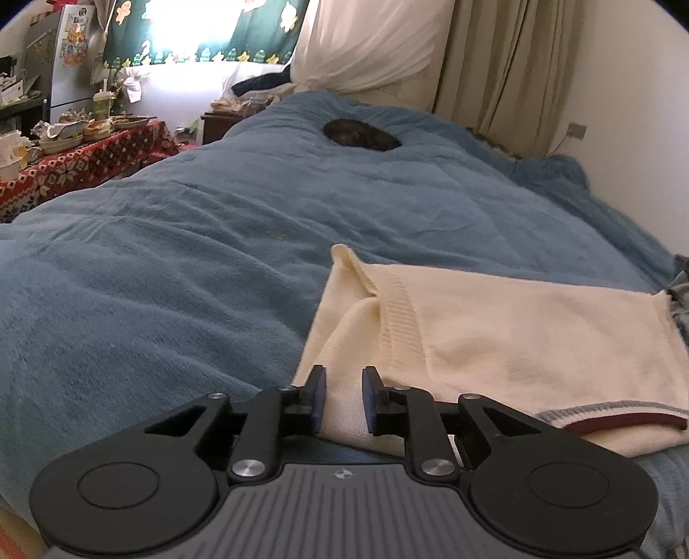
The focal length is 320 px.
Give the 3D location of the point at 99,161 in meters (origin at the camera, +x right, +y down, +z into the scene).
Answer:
(-0.887, -0.498, 0.816)

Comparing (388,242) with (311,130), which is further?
(311,130)

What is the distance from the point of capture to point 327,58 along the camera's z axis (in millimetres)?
1395

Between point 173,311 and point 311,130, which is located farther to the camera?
point 311,130

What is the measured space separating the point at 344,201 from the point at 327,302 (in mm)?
238

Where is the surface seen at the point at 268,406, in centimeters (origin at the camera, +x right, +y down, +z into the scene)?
(-2.3, 3.2, 9.0)

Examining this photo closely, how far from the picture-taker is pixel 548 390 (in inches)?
6.64

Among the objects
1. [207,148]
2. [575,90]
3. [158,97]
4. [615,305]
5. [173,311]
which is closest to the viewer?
[173,311]

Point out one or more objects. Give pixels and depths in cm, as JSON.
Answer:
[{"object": "folded cream sweater", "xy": [495, 327], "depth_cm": 22.2}, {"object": "blue blanket", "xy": [172, 267], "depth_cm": 19.1}]

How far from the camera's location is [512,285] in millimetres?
277

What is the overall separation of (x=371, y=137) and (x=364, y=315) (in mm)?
1008

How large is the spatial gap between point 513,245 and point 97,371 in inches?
17.89

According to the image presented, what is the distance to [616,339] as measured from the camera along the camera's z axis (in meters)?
0.217

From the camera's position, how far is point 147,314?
0.140 metres

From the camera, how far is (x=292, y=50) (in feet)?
4.636

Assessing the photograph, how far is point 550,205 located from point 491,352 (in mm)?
569

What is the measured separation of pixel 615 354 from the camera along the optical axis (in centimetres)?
20.1

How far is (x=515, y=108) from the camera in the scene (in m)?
1.427
